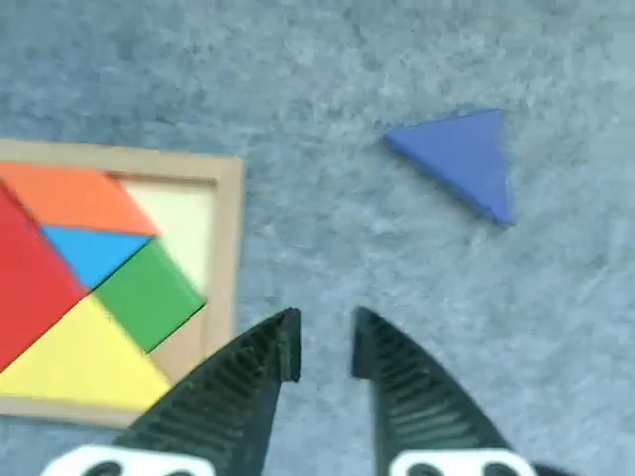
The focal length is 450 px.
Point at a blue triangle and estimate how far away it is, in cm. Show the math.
Location: (93, 253)
Edge pixels: (89, 288), (95, 231)
Size in the image = sqrt((95 - 89)**2 + (288 - 231)**2) = 57 px
Actual size ~ 2.5 cm
Distance = focal length * actual size / size in the image = 450 * 2.5 / 57 = 19.7 cm
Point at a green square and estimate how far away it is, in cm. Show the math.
Location: (149, 295)
Edge pixels: (123, 264), (177, 328)
Size in the image = sqrt((177 - 123)**2 + (328 - 264)**2) = 84 px
Actual size ~ 3.6 cm
Distance = focal length * actual size / size in the image = 450 * 3.6 / 84 = 19.3 cm
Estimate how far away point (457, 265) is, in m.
0.196
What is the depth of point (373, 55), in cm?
18.7
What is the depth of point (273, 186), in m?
0.195
